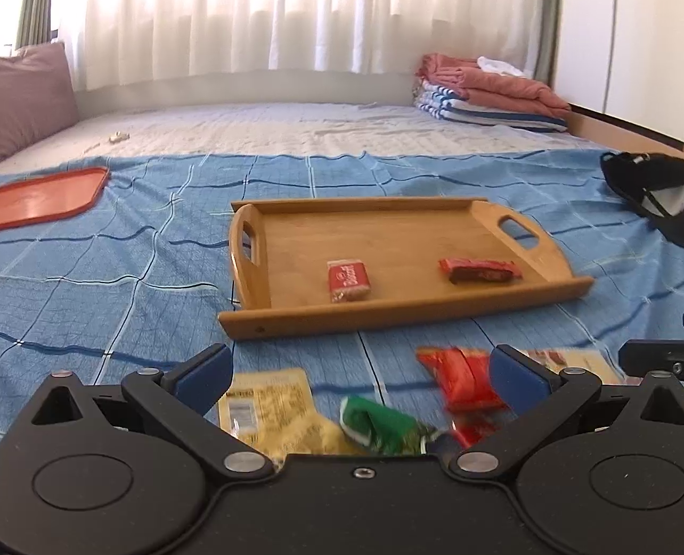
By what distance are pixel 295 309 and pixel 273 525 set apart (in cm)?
26.5

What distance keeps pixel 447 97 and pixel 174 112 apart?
1046 mm

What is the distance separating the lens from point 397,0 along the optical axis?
4.539ft

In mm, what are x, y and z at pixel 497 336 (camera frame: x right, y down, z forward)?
(137, 54, 333)

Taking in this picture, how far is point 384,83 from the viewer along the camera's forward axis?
1580 mm

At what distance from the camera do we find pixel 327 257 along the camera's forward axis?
0.432m

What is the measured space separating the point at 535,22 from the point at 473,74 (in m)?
0.734

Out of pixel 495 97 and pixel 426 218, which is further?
pixel 495 97

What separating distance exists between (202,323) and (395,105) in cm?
158.7

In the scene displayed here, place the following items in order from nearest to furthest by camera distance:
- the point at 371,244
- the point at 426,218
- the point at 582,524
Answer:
the point at 582,524 < the point at 371,244 < the point at 426,218

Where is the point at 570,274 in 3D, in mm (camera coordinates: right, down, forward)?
(248, 0, 383)

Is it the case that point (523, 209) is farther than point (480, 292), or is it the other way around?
point (523, 209)

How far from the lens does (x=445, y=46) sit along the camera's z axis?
5.048 feet

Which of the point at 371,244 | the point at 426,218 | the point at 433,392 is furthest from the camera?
the point at 426,218

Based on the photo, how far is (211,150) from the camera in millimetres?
841

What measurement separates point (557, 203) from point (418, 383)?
0.492 metres

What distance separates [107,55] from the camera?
1.278 meters

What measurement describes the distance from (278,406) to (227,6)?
1621mm

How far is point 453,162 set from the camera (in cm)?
84.6

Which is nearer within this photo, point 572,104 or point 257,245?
point 257,245

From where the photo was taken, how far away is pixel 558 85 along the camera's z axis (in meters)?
1.424

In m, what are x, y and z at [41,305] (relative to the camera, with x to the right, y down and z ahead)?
(-0.305, 0.034, 0.319)

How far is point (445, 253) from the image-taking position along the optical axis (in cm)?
45.1
